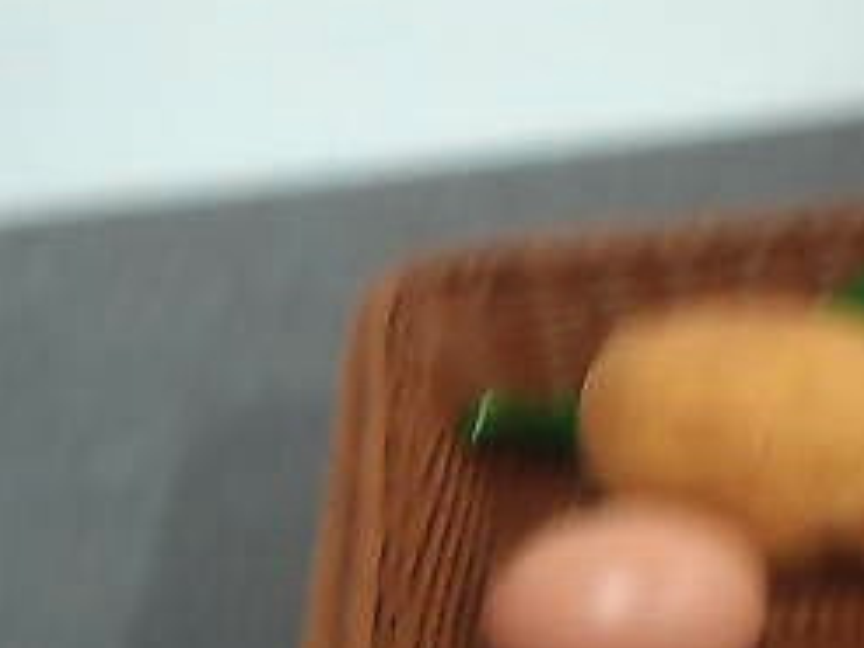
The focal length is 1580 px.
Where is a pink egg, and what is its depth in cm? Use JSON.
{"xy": [631, 600], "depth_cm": 31.8}
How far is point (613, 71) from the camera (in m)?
0.723
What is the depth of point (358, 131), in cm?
73.0
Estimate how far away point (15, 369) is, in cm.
58.5
